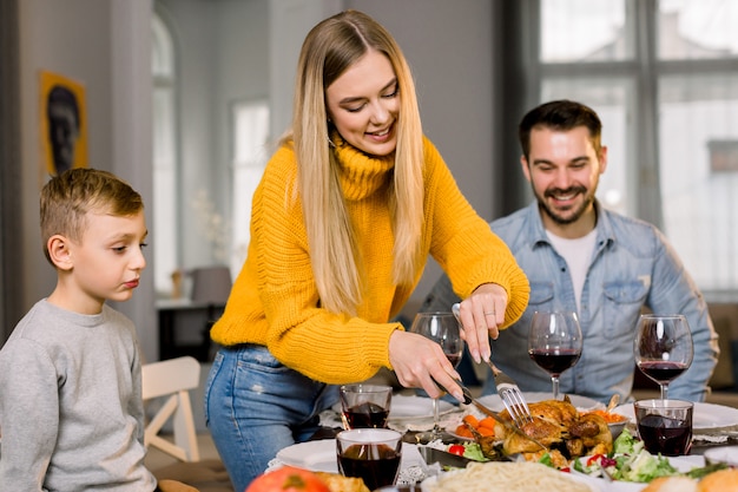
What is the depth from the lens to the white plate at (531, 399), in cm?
177.3
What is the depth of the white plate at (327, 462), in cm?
133.1
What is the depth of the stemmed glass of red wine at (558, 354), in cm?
165.2
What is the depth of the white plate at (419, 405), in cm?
176.8
